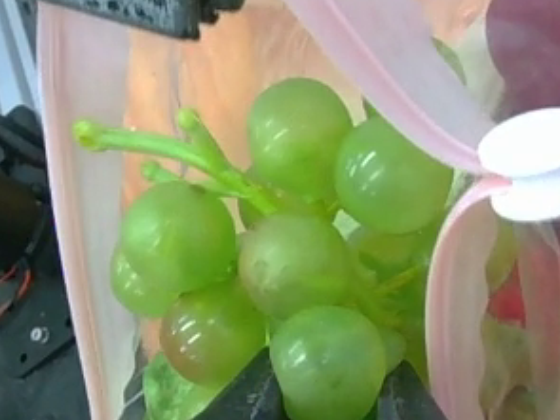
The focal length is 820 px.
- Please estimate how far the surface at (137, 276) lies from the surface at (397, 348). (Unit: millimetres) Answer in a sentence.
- Going straight from the surface at (137, 276) to the surface at (397, 348) covers 48 mm.
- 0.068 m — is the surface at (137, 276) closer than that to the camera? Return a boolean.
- False
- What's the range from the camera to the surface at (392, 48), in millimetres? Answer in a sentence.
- The camera is separated from the surface at (392, 48) by 114 mm.
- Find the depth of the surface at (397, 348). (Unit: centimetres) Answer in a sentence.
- The surface at (397, 348) has a depth from the camera of 13.7 cm.
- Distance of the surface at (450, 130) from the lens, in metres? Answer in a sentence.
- The z-distance from the camera to the surface at (450, 130) is 0.119 m.
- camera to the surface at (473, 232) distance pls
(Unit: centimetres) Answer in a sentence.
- The surface at (473, 232) lies at roughly 12.9 cm from the camera.
